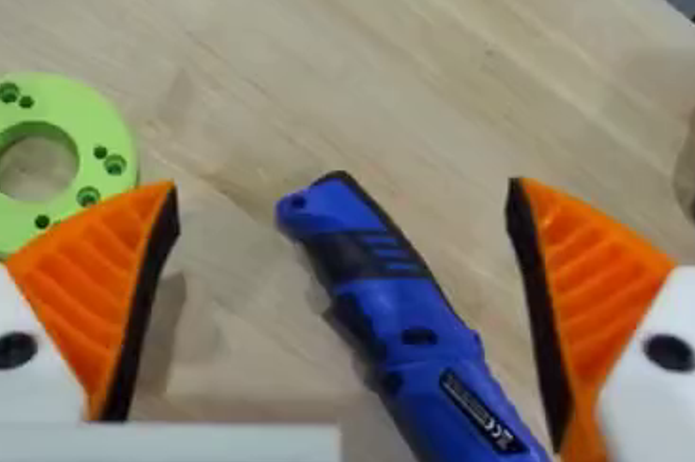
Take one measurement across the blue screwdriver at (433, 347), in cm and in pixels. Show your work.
True size ≈ 5.2 cm
Endpoints: (373, 385), (467, 327)
Size in pixels = √((467 - 373)² + (385 - 327)²) = 110 px
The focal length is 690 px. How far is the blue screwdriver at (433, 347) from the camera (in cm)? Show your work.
Depth = focal length · true size / size in pixels = 690 · 5.2 / 110 = 32.6 cm
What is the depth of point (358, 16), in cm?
41.4
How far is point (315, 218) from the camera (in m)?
0.326
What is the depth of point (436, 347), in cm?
31.3
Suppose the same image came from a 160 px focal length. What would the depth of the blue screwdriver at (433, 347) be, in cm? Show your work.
Depth = focal length · true size / size in pixels = 160 · 5.2 / 110 = 7.6 cm
